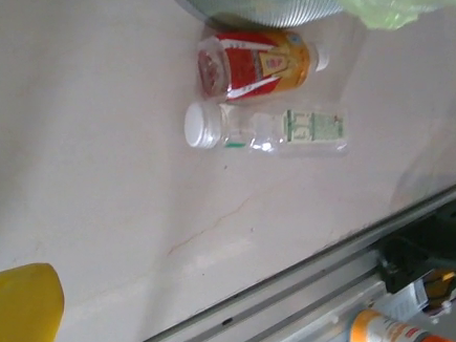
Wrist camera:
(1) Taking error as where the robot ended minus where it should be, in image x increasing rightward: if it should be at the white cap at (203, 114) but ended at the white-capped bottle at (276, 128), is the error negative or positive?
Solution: positive
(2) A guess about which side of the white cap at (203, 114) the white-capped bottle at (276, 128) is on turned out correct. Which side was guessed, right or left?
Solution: right
